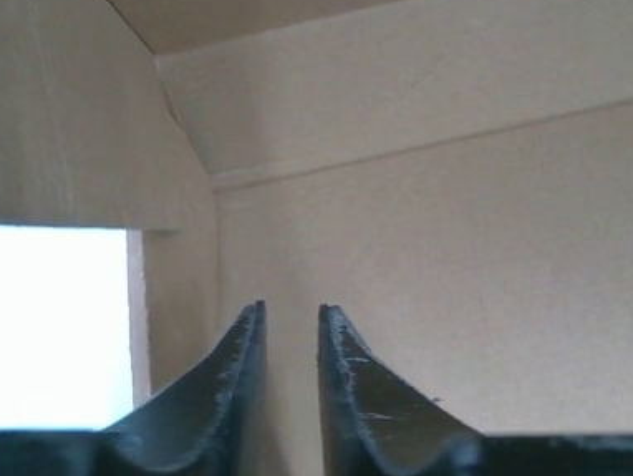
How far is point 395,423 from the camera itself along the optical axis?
0.083m

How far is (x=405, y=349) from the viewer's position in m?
0.192

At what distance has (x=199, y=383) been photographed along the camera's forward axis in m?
0.098

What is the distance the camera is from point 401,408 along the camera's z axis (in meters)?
0.089

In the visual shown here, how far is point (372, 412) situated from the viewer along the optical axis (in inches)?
3.47
